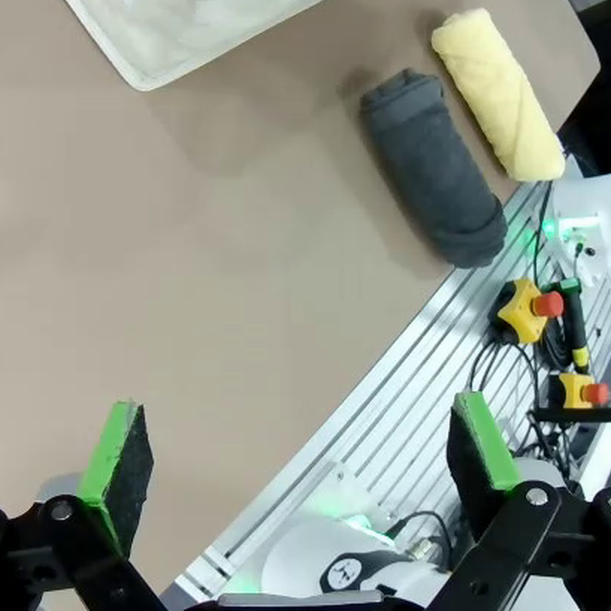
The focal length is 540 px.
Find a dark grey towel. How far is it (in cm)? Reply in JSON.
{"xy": [429, 163], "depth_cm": 49.0}
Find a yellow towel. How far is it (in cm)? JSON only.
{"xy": [492, 81], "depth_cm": 57.6}
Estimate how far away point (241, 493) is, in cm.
40.9
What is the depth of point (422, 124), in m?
0.479
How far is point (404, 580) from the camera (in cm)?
43.2
